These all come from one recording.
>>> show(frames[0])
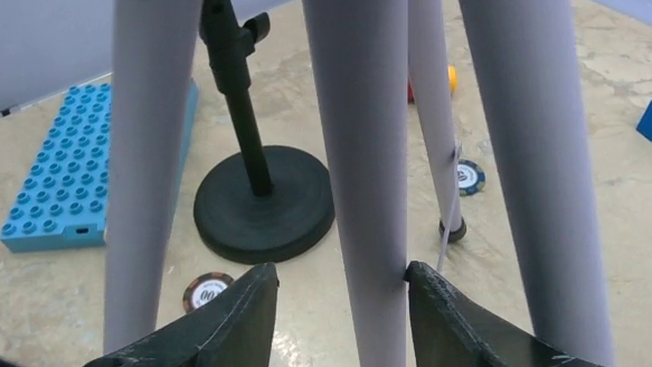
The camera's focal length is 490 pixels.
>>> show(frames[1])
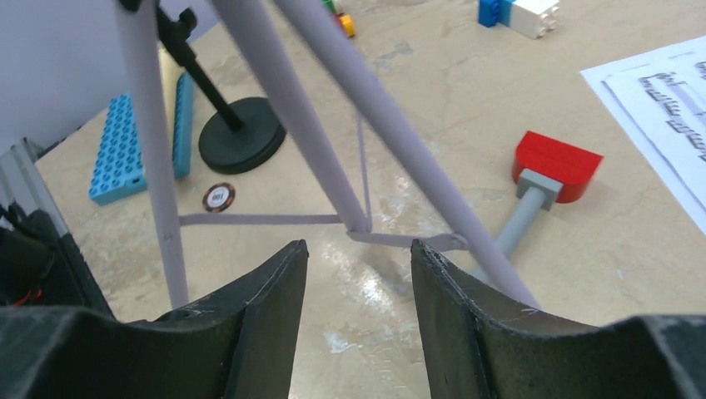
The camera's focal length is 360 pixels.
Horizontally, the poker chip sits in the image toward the left.
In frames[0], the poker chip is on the right.
